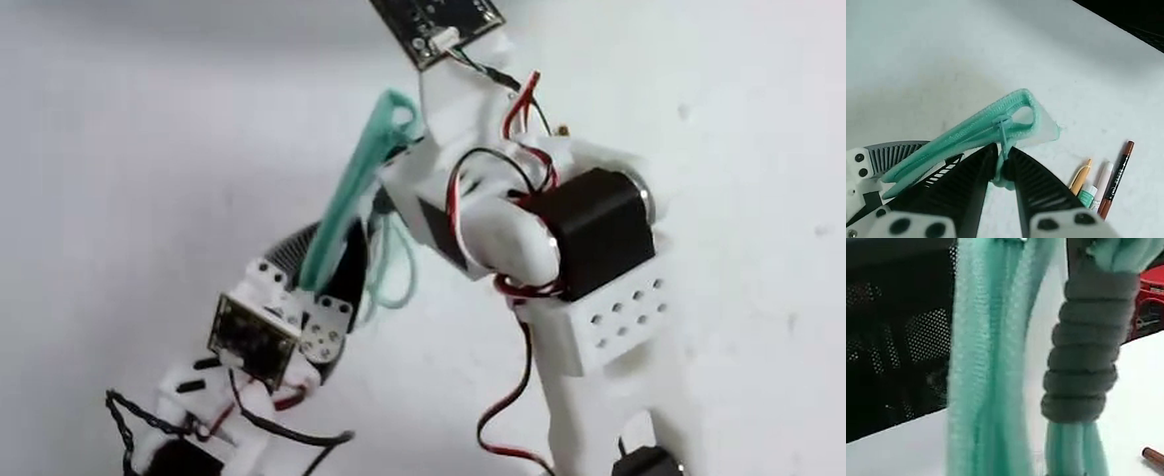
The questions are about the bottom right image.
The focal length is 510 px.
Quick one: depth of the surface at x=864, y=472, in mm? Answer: Close to 443 millimetres.
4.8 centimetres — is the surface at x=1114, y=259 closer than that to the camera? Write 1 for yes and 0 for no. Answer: 0
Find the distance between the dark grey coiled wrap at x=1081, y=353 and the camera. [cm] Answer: Its depth is about 11.6 centimetres.
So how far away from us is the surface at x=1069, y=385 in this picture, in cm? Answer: Around 11.8 centimetres.
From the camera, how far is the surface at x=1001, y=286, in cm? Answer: It's 11.7 centimetres away.
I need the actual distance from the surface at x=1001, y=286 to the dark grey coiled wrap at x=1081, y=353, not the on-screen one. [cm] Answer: Best guess: 2.3 centimetres.
